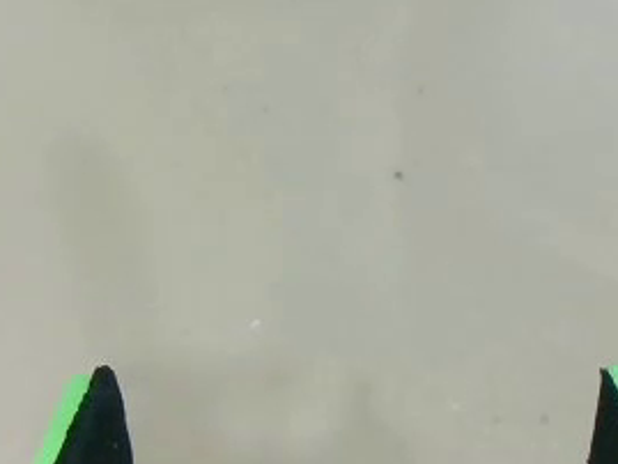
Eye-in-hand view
[request] I need the actual distance from the spot at pixel (10, 237) to the spot at pixel (263, 150), not the on-screen one. In inches, please. Just the number.
[reply] 5.6
[request] I need the actual distance from the spot at pixel (603, 65) to the spot at pixel (129, 35), not the on-screen one. In inches, please. Just the number.
[reply] 11.1
[request] I need the actual distance from the spot at pixel (196, 90) to the spot at pixel (31, 168), not the on-screen one. In inches, please. Just the number.
[reply] 3.9
[request] Tell me the distance from the camera to the spot at pixel (196, 90). In inches, please. Just the number.
[reply] 17.5
[request] Say the depth of the spot at pixel (603, 65). In inches, please. Just the number.
[reply] 18.9
[request] How far does the camera sit from the spot at pixel (31, 168) (inches)? Just the number.
[reply] 16.7
[request] In this image, is the spot at pixel (129, 35) over 30 in away from the camera? Answer yes or no.
[reply] no
[request] Estimate the camera's range to the spot at pixel (10, 237). In inches, please. Just the number.
[reply] 16.4
